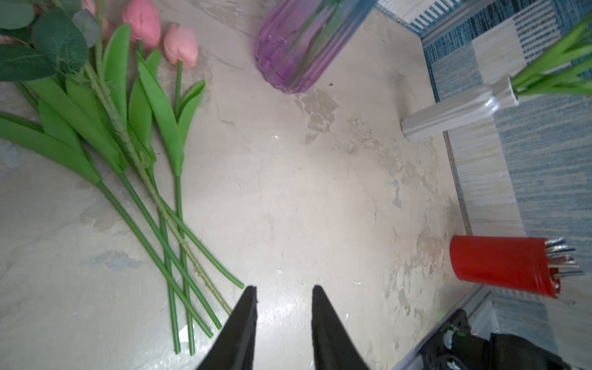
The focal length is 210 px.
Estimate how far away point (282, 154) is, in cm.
30.3
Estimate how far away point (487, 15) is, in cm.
58.0
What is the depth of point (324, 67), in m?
0.283
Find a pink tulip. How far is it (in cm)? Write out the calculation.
Position in the image: (179, 43)
Edges: (180, 25), (180, 60)
Apparent size = 60 − 25 = 35 px
Real size ≈ 3.8 cm
Distance from the camera = focal length × real size / apparent size = 210 × 3.8 / 35 = 22.8 cm
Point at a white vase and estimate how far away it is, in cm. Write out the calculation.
Position in the image: (467, 108)
Edges: (453, 96), (463, 125)
Apparent size = √((463 − 453)² + (125 − 96)²) = 31 px
Real size ≈ 5.8 cm
Distance from the camera = focal length × real size / apparent size = 210 × 5.8 / 31 = 39.3 cm
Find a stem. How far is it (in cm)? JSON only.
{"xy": [101, 187], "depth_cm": 18.5}
